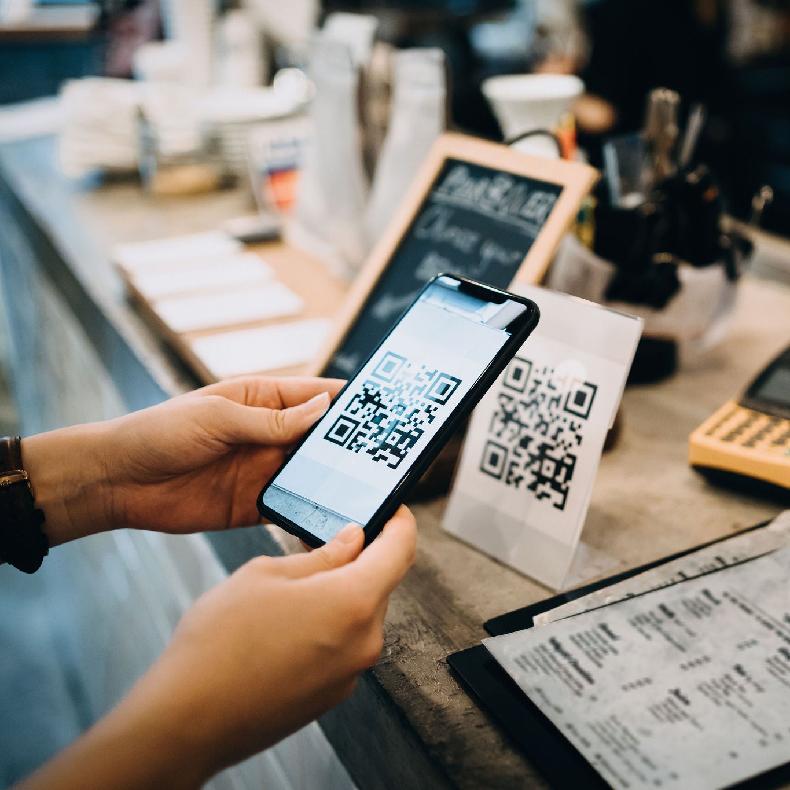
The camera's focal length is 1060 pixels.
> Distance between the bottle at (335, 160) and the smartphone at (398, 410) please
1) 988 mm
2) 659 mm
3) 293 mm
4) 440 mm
4
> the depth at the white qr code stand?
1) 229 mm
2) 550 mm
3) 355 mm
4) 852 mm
2
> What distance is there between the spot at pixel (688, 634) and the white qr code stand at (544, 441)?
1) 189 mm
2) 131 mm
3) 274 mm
2
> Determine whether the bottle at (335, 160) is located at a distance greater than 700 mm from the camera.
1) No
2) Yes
2
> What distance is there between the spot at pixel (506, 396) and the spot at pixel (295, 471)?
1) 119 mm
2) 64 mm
1
